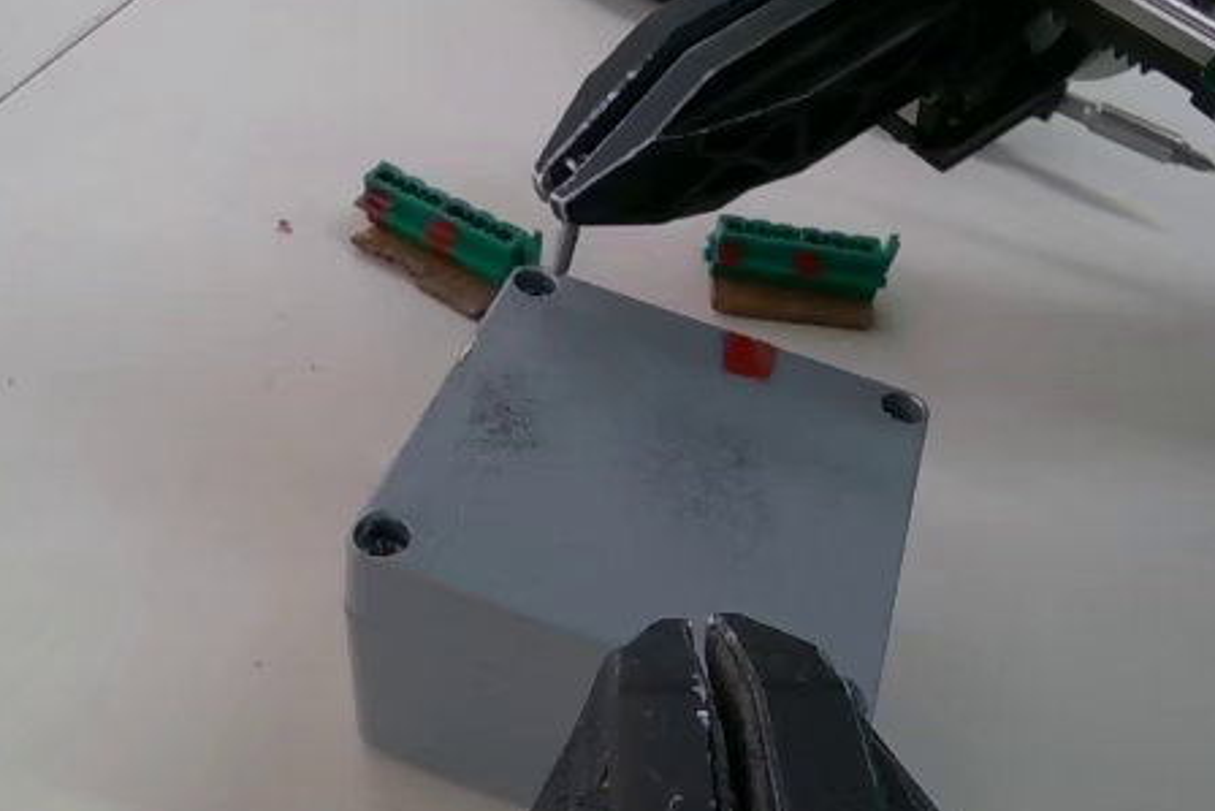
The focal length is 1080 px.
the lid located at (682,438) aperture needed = 7 cm
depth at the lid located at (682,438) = 15 cm
